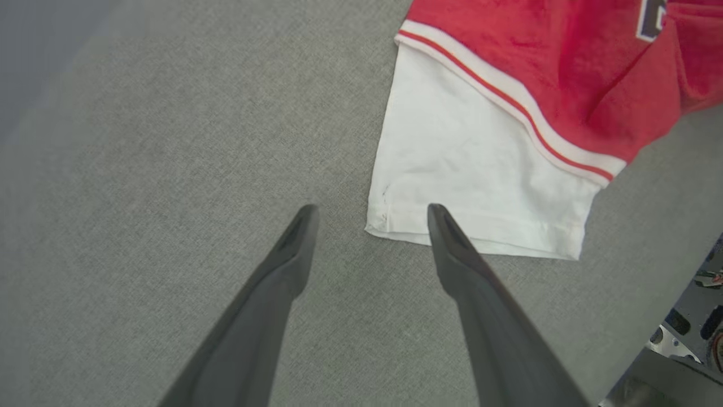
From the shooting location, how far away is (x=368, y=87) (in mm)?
180

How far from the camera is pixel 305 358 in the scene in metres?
0.17

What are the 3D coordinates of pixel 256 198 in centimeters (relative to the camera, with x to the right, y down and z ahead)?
(-6.7, 0.2, 17.7)

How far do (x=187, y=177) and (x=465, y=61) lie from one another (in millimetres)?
196

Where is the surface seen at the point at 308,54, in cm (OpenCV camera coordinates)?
(-3.5, -9.5, 18.4)

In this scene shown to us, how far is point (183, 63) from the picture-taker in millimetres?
189

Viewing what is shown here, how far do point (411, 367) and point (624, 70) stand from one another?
21.3cm

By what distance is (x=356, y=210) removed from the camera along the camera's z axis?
17.5cm

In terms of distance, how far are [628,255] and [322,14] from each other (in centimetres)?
26.9

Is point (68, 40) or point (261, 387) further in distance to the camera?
point (68, 40)

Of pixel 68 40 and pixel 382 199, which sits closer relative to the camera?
pixel 382 199

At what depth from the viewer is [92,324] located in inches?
6.89

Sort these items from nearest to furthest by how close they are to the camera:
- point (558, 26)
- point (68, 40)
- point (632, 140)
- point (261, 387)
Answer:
point (261, 387) → point (632, 140) → point (558, 26) → point (68, 40)

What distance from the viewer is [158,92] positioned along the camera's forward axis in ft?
0.62

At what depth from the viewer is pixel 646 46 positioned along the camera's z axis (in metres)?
0.13

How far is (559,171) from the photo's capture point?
0.17 meters

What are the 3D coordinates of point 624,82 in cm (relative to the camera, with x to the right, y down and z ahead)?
(14.3, -6.1, 14.2)

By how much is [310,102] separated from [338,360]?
0.17 metres

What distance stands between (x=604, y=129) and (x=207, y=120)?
0.813ft

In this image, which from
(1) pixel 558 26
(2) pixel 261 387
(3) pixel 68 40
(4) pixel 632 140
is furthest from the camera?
(3) pixel 68 40

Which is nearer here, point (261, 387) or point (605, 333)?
point (261, 387)

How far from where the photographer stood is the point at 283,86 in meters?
0.18

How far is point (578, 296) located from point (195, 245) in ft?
0.84
